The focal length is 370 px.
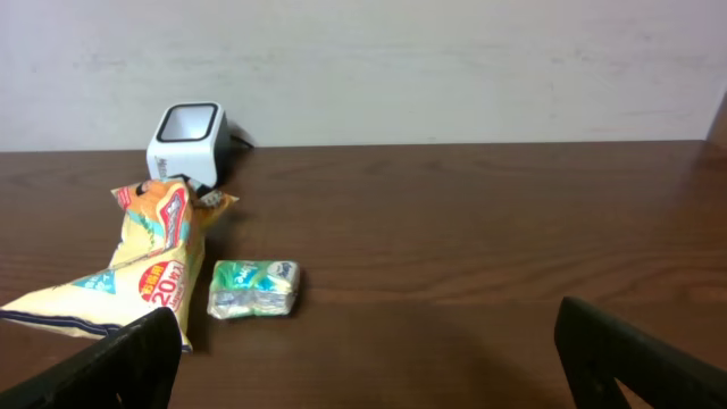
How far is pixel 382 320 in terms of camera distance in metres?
0.306

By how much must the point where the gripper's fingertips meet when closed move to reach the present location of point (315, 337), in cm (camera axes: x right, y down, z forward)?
(-3.6, 7.3, 19.9)

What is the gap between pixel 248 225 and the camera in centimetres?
42.9

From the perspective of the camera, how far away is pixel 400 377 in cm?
26.2

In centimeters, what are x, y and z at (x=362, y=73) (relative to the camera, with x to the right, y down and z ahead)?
(0.4, -19.8, 56.2)

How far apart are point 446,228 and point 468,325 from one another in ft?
0.442

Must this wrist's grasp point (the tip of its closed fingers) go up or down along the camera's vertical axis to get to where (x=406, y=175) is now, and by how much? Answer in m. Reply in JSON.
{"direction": "up", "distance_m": 0.074}

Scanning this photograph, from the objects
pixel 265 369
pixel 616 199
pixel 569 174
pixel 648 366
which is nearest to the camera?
pixel 648 366

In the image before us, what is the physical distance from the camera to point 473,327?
298mm

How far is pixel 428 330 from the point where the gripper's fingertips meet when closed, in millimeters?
221

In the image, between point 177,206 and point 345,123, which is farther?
point 345,123

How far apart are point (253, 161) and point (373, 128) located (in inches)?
7.83

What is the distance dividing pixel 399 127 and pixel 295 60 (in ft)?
0.630

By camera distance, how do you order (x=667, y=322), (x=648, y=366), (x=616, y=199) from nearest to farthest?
1. (x=648, y=366)
2. (x=667, y=322)
3. (x=616, y=199)

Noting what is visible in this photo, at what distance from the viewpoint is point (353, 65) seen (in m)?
0.556

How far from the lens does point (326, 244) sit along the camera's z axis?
39.5cm

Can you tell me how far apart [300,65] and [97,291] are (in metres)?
0.412

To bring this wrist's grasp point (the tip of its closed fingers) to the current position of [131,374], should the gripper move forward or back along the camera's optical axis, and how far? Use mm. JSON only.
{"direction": "back", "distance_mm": 19}

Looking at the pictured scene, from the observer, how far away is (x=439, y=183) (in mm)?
502

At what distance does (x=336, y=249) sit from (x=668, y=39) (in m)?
0.578

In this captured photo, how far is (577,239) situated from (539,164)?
183 mm

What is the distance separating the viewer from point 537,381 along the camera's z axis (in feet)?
0.845

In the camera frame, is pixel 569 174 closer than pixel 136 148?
Yes

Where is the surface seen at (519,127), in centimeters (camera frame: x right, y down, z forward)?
(26.3, -12.4, 60.5)

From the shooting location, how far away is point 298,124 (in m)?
0.604

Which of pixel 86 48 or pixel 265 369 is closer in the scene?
pixel 265 369

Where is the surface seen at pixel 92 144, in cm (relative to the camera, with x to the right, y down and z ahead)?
(-45.6, -9.9, 62.3)
